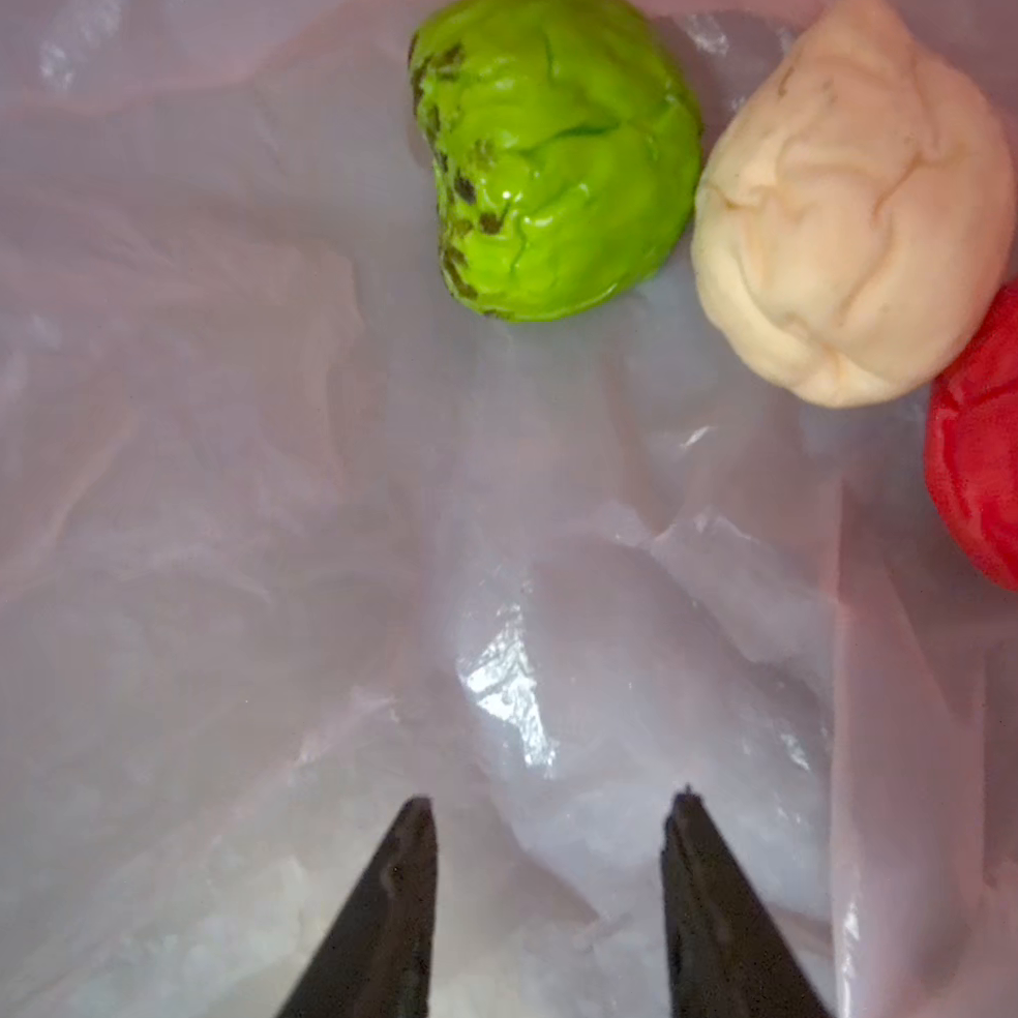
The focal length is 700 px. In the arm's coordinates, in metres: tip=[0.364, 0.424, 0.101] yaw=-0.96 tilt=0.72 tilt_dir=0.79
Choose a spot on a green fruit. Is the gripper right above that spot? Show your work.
Green fruit: at (555, 144)
Spot straight below the gripper: (584, 743)
Offset right in the image: about 0.000 m
Offset up in the image: about 0.124 m
Image right, in the arm's axes = (cos(yaw), sin(yaw)) = (cos(-0.96), sin(-0.96)) = (0.574, -0.819)
Image up, in the arm's axes = (-sin(yaw), cos(yaw)) = (0.819, 0.574)
Move = offset right * image right + offset up * image up = 0.000 * (0.574, -0.819) + 0.124 * (0.819, 0.574) = (0.102, 0.071) m
Goal = tip + move = (0.364, 0.424) + (0.102, 0.071) = (0.466, 0.495) m
Distance to move = sqrt(0.102^2 + 0.071^2) = 0.124 m
Lined up (within 0.02 m)? 0.124 >= 0.02, so no
